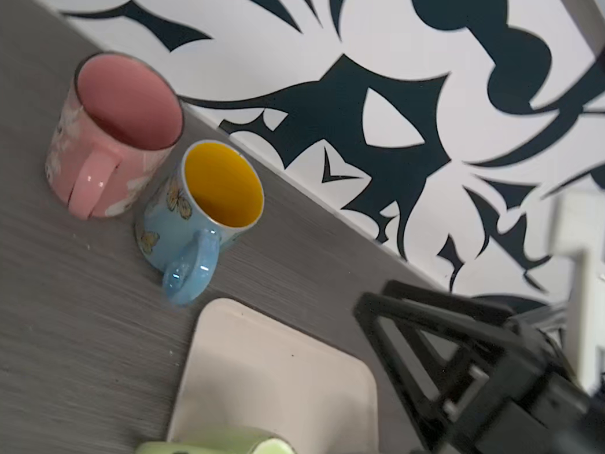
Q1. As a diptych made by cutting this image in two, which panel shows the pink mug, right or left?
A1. left

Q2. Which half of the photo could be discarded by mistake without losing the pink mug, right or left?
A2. right

